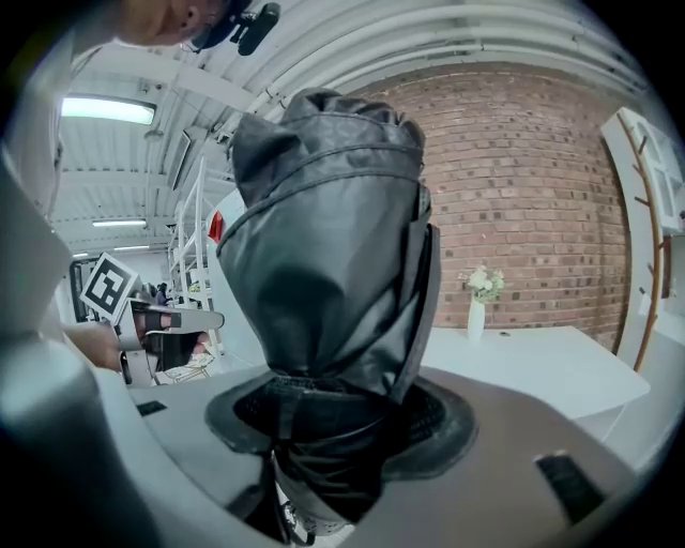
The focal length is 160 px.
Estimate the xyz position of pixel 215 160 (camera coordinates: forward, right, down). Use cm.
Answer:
(128.0, -139.3, -131.9)

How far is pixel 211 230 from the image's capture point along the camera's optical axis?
2.225 feet

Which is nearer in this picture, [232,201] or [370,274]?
[370,274]

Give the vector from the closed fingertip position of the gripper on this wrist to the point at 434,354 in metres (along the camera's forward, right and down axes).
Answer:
(0.457, 0.377, 0.251)

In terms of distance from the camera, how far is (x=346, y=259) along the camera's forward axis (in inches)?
2.47

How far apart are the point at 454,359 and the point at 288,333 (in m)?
0.684

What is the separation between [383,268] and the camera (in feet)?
0.228

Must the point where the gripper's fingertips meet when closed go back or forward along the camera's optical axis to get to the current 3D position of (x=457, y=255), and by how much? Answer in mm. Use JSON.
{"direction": "forward", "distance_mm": 605}

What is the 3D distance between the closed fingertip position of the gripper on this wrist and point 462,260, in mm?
869

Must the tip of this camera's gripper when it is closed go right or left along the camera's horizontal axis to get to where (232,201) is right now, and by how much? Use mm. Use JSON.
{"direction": "left", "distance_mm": 480}

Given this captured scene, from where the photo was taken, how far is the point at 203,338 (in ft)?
0.613

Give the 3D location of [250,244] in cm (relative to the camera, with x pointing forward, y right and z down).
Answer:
(6.7, -4.1, -1.5)

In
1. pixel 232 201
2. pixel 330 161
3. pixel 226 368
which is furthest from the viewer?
pixel 226 368

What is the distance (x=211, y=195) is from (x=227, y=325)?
1.045m

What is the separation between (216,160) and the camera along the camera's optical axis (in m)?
1.289

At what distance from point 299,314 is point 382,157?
0.079 metres

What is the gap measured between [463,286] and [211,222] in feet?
4.613

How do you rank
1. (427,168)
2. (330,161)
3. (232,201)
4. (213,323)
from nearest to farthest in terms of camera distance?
(330,161), (213,323), (232,201), (427,168)

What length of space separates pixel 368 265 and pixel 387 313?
0.94 inches

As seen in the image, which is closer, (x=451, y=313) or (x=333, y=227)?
(x=333, y=227)

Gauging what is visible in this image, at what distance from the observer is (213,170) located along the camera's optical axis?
0.844 meters

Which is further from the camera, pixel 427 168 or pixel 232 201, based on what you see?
pixel 427 168

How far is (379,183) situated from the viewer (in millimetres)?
61

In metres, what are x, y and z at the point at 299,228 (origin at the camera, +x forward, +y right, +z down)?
(0.061, -0.017, -0.020)

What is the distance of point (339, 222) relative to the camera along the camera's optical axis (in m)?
0.060

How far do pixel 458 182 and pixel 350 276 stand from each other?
3.206ft

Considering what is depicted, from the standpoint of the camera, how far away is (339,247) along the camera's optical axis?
0.203 ft
